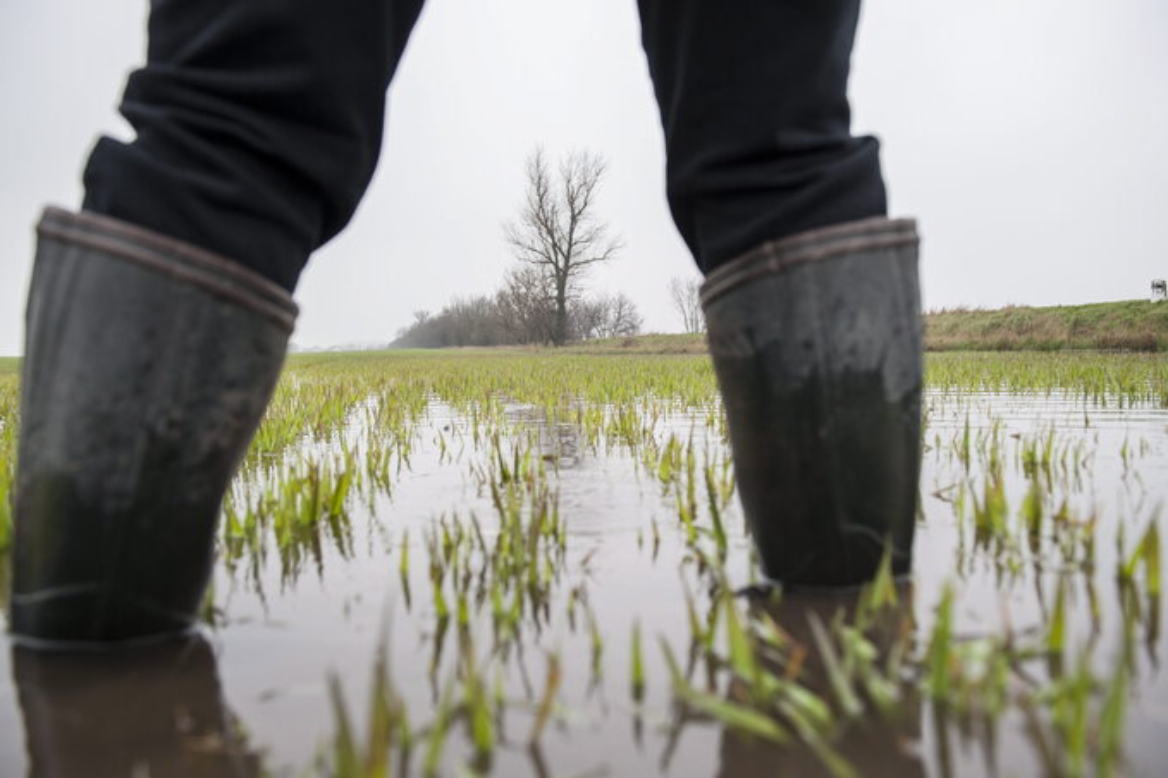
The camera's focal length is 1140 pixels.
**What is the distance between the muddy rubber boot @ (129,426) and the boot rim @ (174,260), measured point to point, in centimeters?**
The distance separating the muddy rubber boot @ (129,426) and the boot rim @ (174,260) is roughly 10.1 centimetres.

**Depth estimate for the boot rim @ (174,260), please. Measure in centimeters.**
The distance between the lens and the boot rim @ (174,260) is 67.8 centimetres.

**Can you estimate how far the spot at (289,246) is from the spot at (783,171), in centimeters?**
Straight-line distance, the spot at (783,171) to the spot at (289,246): 33.1 centimetres.

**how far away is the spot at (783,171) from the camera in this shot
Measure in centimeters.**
The camera is separated from the spot at (783,171) by 77.3 centimetres.

